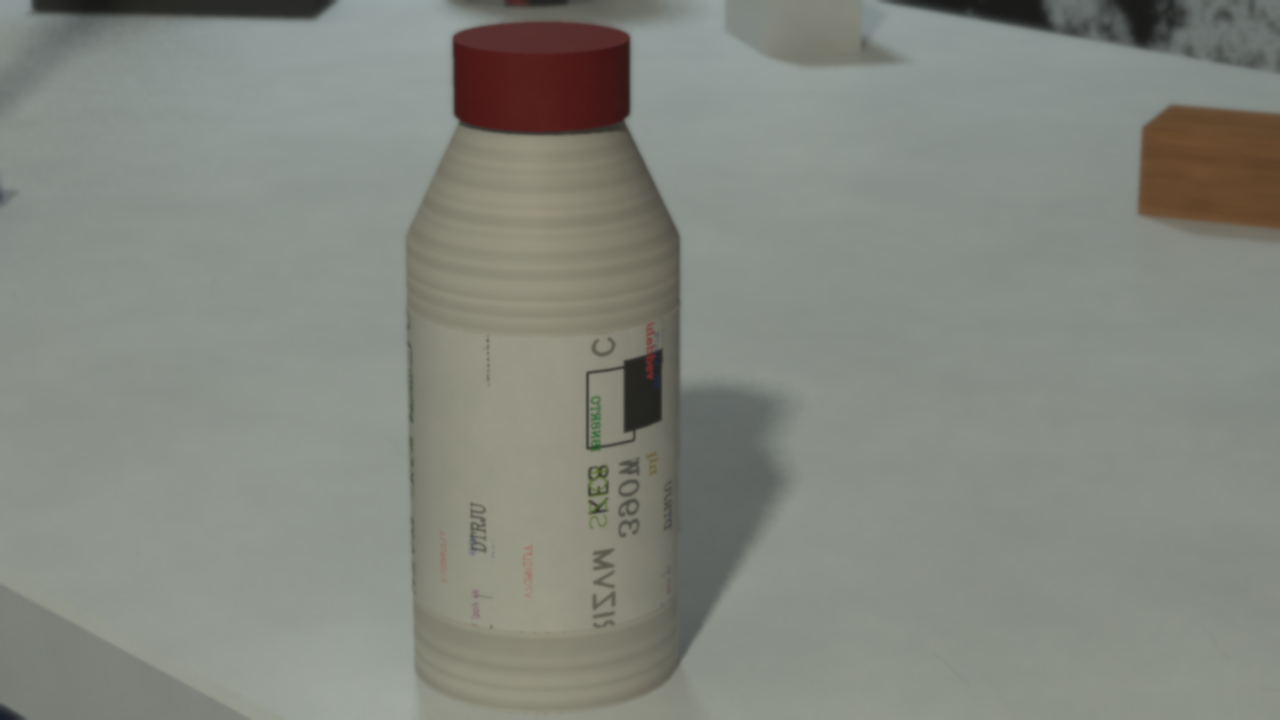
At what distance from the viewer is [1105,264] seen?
78.8 centimetres

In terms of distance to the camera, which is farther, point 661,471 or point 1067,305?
point 1067,305

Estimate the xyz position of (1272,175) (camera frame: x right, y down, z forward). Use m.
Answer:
(0.178, -0.052, 0.823)

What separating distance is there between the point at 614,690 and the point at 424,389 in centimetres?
6.1

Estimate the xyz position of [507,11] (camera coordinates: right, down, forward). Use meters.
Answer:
(-0.053, -0.138, 1.160)

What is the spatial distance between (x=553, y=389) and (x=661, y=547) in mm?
39

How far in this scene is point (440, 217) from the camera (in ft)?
1.60

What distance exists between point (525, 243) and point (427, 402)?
0.04 m

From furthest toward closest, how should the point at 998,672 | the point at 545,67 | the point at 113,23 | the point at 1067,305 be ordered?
the point at 113,23
the point at 1067,305
the point at 998,672
the point at 545,67

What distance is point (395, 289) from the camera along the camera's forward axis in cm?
76.2

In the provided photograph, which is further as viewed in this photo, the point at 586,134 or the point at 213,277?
the point at 213,277

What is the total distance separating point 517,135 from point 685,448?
0.17 meters

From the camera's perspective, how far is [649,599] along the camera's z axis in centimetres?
50.4

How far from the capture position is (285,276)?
77.4cm

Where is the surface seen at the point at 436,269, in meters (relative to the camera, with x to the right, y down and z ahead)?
(-0.034, -0.015, 0.486)

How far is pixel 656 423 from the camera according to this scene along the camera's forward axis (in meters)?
0.50

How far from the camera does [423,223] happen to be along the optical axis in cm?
49.1

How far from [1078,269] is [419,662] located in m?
0.32

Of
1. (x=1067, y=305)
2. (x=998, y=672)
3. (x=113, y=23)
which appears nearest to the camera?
(x=998, y=672)

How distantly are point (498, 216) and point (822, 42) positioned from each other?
1.994 feet

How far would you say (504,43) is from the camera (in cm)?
48.4

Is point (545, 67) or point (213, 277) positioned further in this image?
point (213, 277)

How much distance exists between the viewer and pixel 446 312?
48.6 cm
